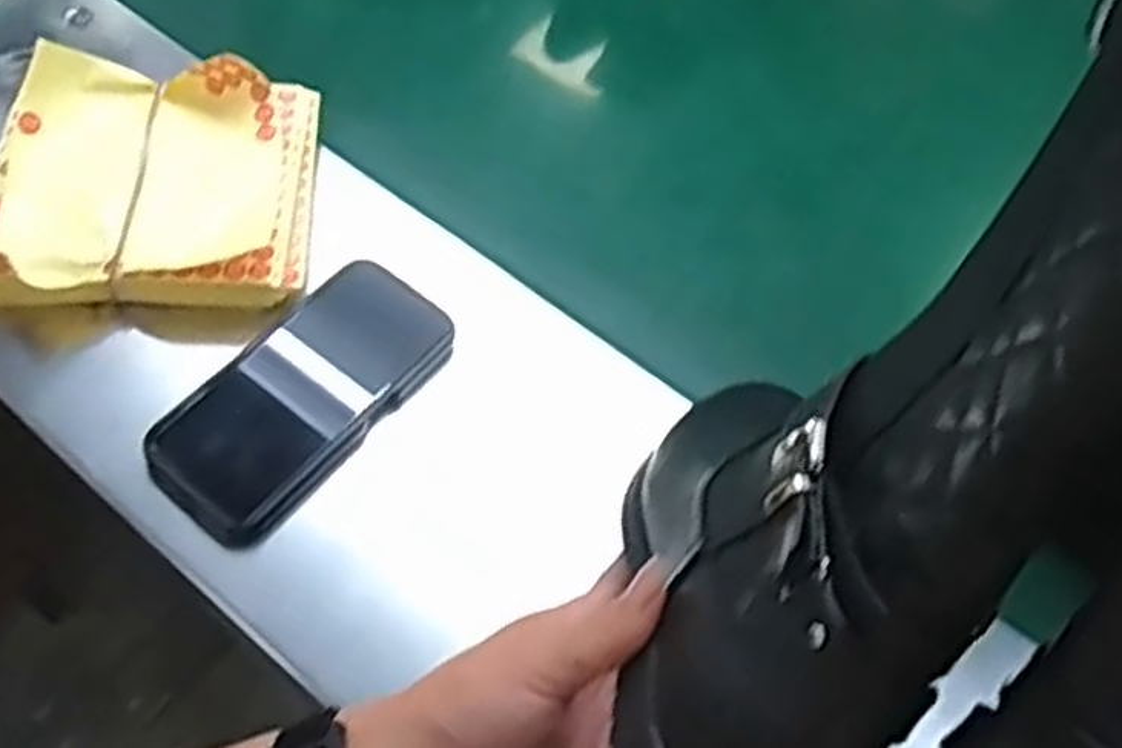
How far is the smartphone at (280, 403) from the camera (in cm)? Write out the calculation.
Opposite edges: (181, 510), (414, 289)
True size across the line of sight: about 16.9 cm
Size in the image = sqrt((414 - 181)^2 + (510 - 289)^2) = 321 px
Focal length: about 1050 px
Distance from the camera = focal length * true size / size in the image = 1050 * 16.9 / 321 = 55.3 cm
